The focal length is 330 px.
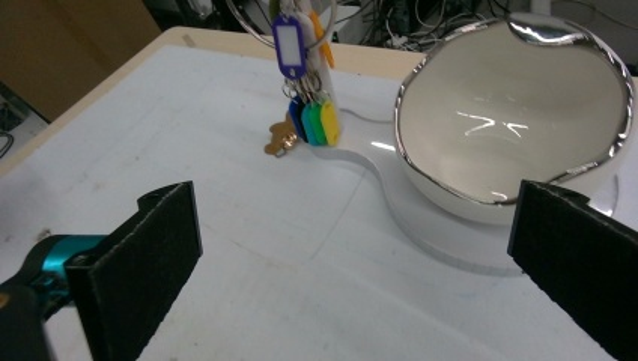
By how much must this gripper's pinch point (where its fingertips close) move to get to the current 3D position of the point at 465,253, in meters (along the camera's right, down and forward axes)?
(0.093, 0.044, 0.113)

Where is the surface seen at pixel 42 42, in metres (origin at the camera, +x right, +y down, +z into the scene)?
(-1.241, -0.618, 1.462)

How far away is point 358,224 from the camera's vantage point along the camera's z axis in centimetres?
27.3

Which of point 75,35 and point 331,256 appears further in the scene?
point 75,35

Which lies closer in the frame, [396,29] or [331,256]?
[331,256]

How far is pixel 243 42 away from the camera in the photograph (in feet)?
1.785

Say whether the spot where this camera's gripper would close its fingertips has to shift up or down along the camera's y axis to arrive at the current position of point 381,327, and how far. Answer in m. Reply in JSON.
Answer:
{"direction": "down", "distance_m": 0.094}

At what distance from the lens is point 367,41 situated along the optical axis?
4.915 ft

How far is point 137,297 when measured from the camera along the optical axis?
6.4 centimetres

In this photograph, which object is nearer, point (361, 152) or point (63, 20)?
point (361, 152)

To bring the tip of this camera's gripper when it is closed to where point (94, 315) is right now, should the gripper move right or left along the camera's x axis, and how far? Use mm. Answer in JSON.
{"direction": "left", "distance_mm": 47}

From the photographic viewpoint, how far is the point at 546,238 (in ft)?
0.264

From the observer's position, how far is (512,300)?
213 mm

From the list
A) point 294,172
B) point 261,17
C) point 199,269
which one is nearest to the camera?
point 199,269

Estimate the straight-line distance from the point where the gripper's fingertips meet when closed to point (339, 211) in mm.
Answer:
175

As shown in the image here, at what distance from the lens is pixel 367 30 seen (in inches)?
60.26

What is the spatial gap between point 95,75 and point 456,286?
78.75 inches

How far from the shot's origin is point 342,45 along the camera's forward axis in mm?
473

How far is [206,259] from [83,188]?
22.1 cm

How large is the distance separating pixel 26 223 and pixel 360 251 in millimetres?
395

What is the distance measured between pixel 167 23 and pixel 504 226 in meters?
2.579

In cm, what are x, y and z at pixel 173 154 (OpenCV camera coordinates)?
(-17.2, -3.1, 38.8)

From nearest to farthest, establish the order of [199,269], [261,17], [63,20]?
[199,269] < [63,20] < [261,17]

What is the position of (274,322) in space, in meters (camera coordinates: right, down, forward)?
(-0.033, 0.106, 0.243)

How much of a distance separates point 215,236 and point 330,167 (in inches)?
4.92

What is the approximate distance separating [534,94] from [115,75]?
65.8cm

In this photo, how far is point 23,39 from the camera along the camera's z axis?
1409mm
